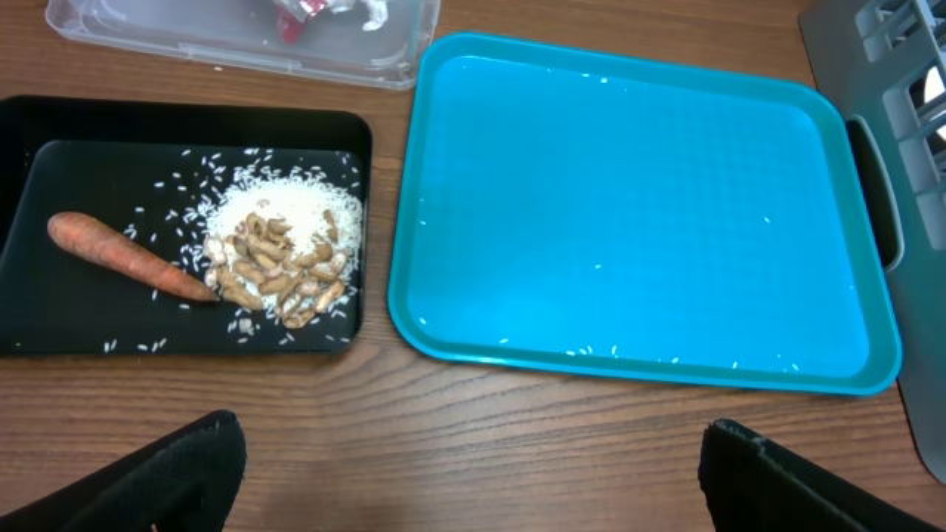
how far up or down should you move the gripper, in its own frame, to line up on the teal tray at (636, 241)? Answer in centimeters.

The gripper's vertical error to the teal tray at (636, 241), expressed in its own frame, is 8.5 centimeters down.

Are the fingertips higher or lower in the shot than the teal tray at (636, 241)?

In the shot, the fingertips appear lower than the teal tray at (636, 241).

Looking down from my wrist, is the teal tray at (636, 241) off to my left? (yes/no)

No

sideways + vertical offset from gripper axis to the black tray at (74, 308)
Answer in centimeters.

You'd move 27.6 centimeters to the left and 9.7 centimeters down.

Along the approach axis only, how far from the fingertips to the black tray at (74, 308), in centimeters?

Something like 21.1 centimeters.

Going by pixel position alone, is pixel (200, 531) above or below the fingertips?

In the picture, pixel (200, 531) is below the fingertips.

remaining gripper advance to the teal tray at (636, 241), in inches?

About 11.8 inches, forward only.

